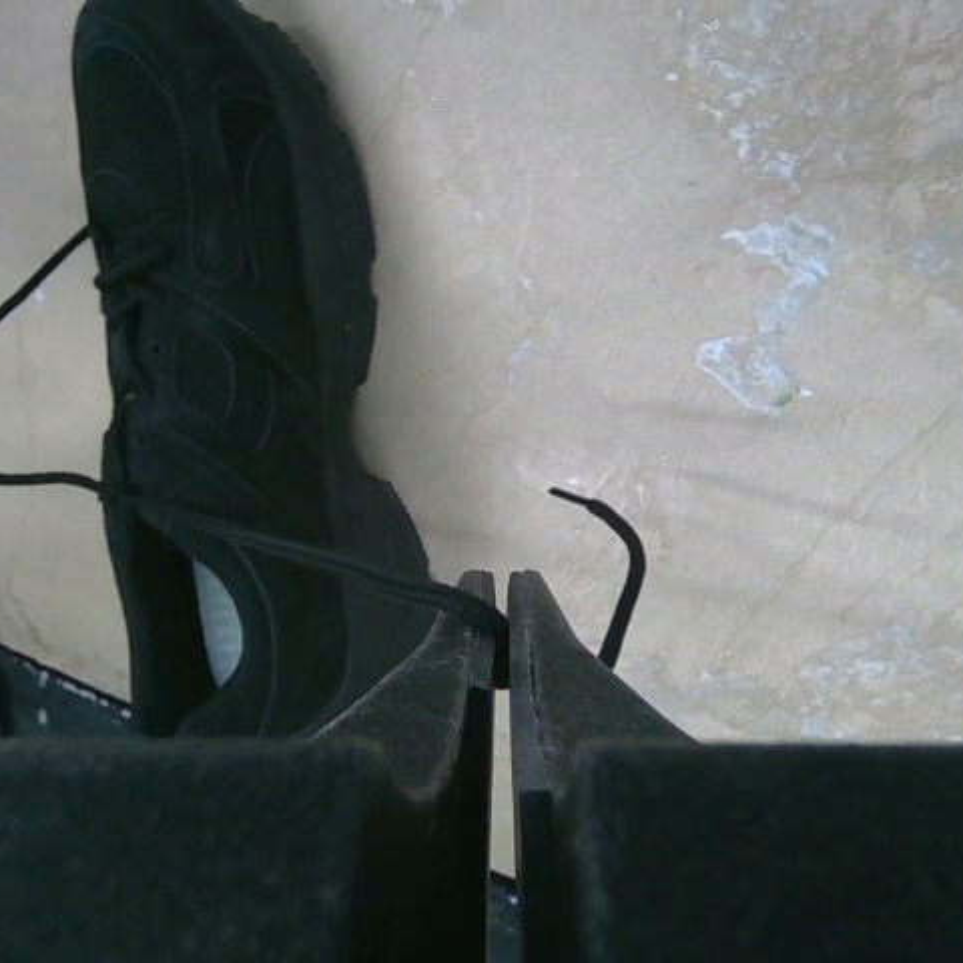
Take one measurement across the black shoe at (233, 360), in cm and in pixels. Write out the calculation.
Physical size ≈ 9.1 cm
Endpoints: (112, 379), (371, 339)
Size in pixels = √((371 - 112)² + (379 - 339)²) = 262 px
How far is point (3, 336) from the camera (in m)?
0.44
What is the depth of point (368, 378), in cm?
34.2
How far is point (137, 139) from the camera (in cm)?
27.2
